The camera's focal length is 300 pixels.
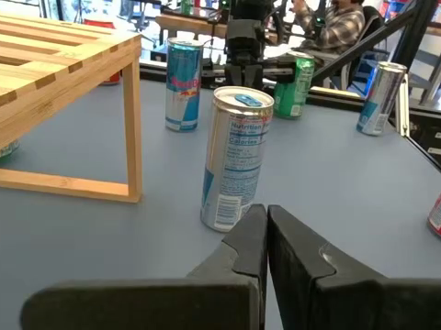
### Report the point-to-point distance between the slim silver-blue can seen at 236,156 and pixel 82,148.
229 millimetres.

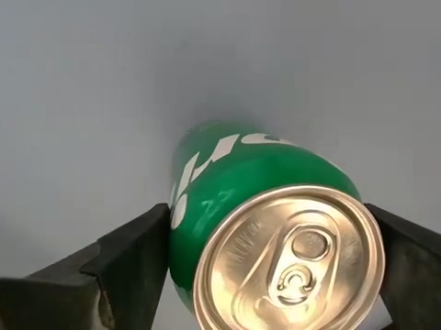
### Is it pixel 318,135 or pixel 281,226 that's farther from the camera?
Pixel 318,135.

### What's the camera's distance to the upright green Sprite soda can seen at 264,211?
76 millimetres.

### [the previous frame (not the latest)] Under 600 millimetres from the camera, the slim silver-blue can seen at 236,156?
Yes.

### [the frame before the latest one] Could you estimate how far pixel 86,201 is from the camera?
310 millimetres.

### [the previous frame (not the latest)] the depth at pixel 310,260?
64 millimetres.

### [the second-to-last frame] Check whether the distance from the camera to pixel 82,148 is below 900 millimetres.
Yes.

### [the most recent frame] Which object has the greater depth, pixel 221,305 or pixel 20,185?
Pixel 20,185.

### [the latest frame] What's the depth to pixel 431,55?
162 millimetres.

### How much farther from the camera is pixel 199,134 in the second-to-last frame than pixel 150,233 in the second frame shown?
396 millimetres.

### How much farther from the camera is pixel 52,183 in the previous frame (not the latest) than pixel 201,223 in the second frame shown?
235 millimetres.

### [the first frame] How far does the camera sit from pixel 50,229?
275 millimetres.

